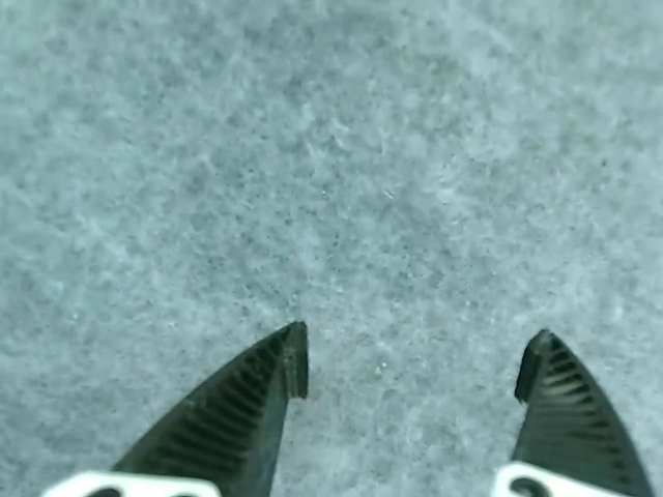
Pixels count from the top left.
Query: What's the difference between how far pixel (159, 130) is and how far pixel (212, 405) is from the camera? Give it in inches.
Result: about 1.5 in
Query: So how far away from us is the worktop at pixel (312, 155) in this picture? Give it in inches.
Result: about 5.1 in
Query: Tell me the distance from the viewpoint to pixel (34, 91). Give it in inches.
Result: about 4.9 in
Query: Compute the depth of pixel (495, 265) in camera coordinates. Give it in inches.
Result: about 5.3 in
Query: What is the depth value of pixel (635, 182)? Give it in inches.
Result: about 5.4 in
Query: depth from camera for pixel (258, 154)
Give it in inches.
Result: about 5.1 in
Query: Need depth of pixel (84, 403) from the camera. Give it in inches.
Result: about 5.1 in
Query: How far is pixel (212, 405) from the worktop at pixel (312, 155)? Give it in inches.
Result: about 2.8 in
